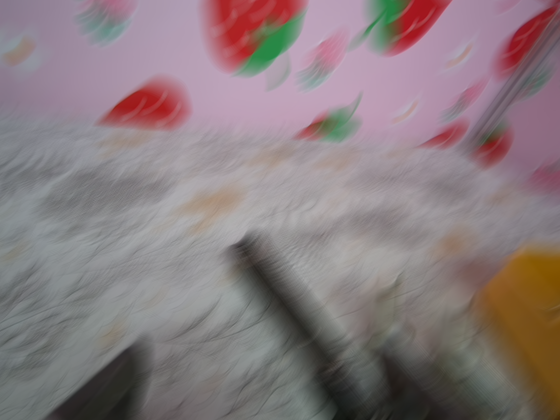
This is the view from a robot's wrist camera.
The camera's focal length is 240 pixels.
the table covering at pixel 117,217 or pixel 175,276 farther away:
the table covering at pixel 117,217
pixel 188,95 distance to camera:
49.3cm
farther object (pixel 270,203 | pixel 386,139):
pixel 386,139
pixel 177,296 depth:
22.2cm
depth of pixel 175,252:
25.8cm
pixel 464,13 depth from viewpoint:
55.8cm
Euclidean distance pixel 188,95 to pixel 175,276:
39.7cm
